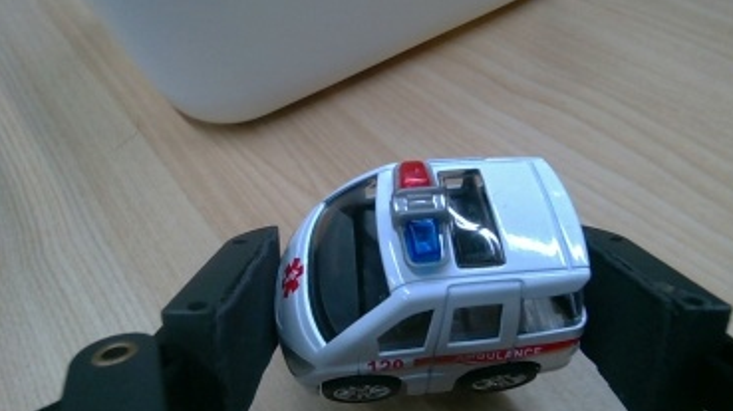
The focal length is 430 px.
Please tell me the depth of the car seen at (x=432, y=278) as seen from the camera.
A) 5 cm B) 7 cm C) 11 cm
B)
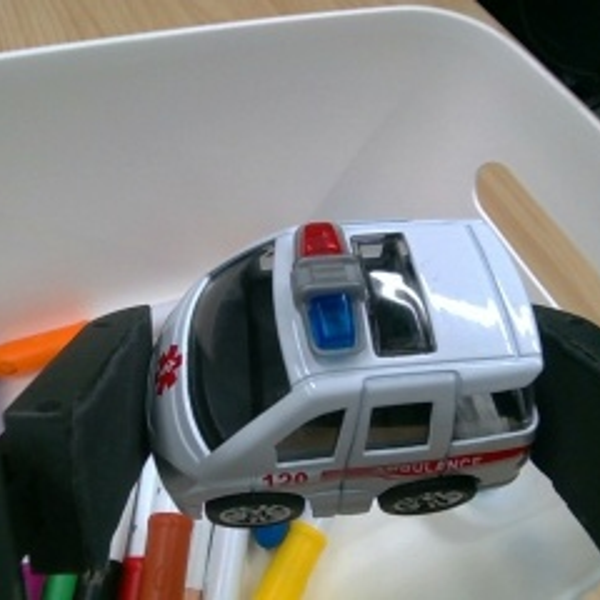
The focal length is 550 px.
Please tell me the depth of the car seen at (x=348, y=353) as seen from the camera.
A) 8 cm B) 19 cm C) 12 cm D) 5 cm
A)
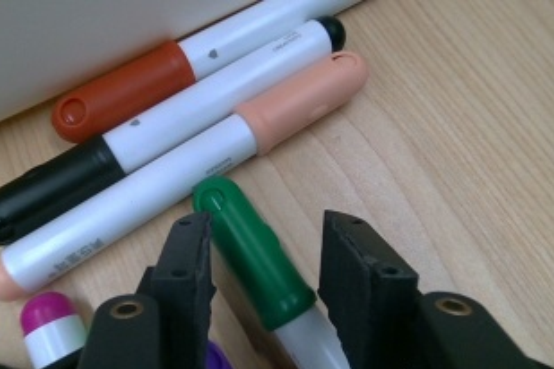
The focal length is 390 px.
Please tell me the depth of the dark green cap seen at (x=280, y=294) as seen from the camera.
A) 11 cm B) 7 cm
A)
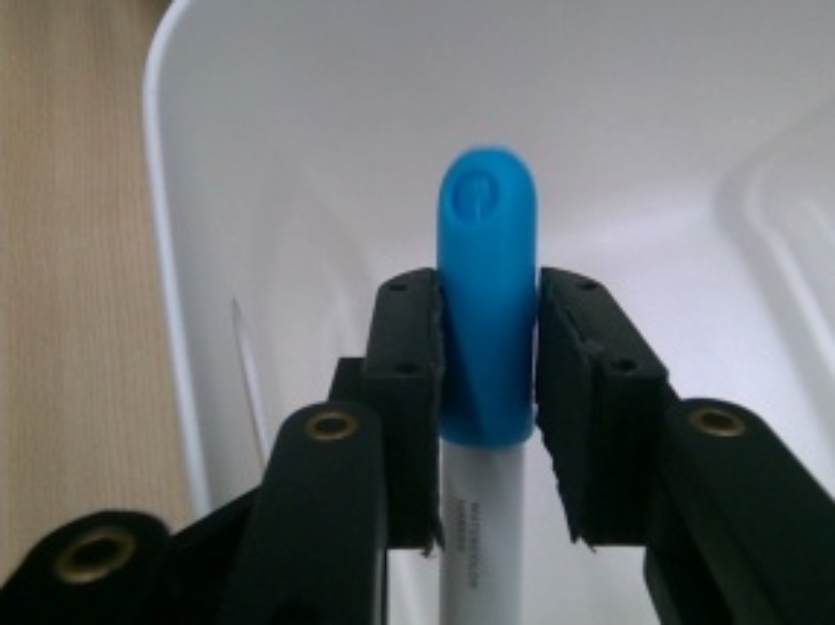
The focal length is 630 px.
Please tell me the depth of the blue-capped marker seen at (x=484, y=207) as seen from the camera.
A) 6 cm B) 10 cm
B)
